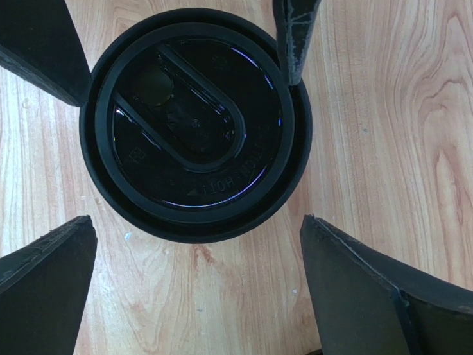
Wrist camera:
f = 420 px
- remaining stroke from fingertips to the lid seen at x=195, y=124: 2.7 centimeters
